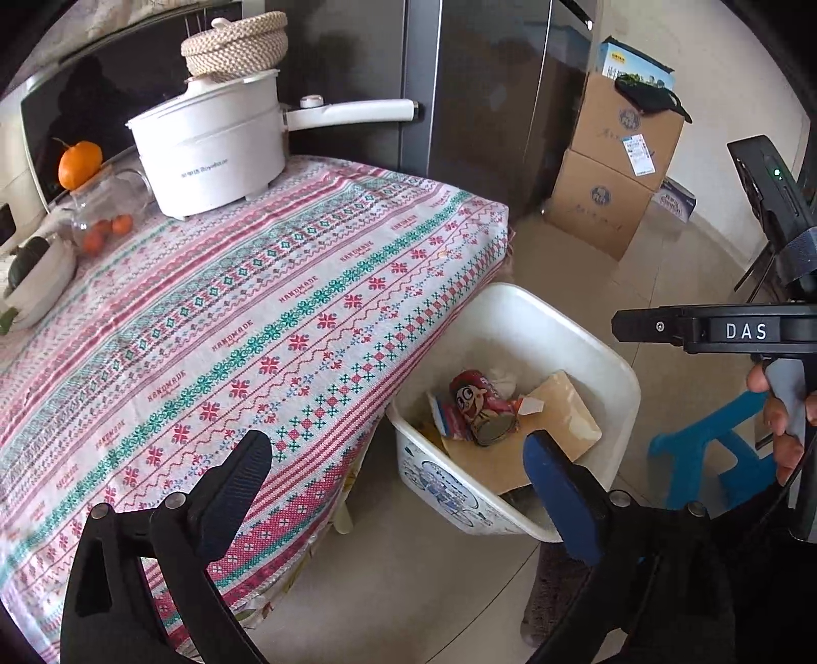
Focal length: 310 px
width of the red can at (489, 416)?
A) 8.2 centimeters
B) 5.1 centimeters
B
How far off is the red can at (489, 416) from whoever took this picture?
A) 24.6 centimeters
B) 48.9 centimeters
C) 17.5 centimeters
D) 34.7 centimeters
D
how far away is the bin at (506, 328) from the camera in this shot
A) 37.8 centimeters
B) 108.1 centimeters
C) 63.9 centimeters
A
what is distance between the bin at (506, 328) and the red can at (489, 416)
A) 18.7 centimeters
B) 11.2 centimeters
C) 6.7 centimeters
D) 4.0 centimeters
B
